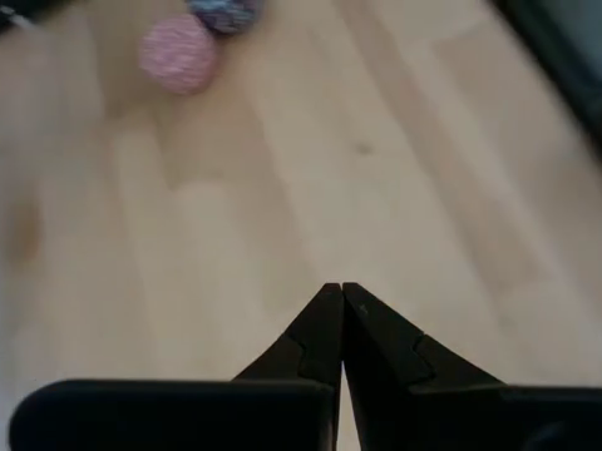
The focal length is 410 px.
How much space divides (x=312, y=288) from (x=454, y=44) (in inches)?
8.22

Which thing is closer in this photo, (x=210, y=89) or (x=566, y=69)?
(x=566, y=69)

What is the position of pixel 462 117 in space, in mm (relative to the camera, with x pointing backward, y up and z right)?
(-285, 76, 113)

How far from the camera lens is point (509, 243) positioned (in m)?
0.254

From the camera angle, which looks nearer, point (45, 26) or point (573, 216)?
point (573, 216)

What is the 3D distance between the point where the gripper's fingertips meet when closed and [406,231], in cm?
17.9

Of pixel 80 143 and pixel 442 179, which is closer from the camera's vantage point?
pixel 442 179

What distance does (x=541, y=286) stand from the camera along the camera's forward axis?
24.3cm

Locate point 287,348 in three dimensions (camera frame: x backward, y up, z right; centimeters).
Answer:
(-6.8, -2.1, -0.2)

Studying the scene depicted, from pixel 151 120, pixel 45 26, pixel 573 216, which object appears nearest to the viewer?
pixel 573 216

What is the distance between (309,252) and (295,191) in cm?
5.0

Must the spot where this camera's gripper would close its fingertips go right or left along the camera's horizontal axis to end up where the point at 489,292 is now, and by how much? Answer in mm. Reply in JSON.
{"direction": "right", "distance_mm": 107}

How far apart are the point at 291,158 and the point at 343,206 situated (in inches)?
2.32

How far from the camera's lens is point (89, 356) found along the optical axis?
13.05 inches

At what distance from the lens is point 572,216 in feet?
0.812

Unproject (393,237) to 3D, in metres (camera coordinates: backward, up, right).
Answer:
(-0.279, -0.008, 0.063)

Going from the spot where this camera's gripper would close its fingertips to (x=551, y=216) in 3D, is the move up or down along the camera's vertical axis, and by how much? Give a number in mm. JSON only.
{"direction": "up", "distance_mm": 26}

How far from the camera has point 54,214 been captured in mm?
385

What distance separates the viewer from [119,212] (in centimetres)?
36.0

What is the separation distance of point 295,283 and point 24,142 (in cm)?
34.4

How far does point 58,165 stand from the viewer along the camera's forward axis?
0.401 meters

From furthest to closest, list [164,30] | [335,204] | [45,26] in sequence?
1. [45,26]
2. [164,30]
3. [335,204]

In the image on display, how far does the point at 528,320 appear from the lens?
0.789 feet

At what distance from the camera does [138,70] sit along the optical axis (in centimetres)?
40.0

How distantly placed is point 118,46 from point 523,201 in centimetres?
40.4

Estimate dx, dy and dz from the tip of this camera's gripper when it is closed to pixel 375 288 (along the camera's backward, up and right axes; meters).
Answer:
(-0.164, -0.022, 0.040)

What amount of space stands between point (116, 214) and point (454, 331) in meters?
0.293
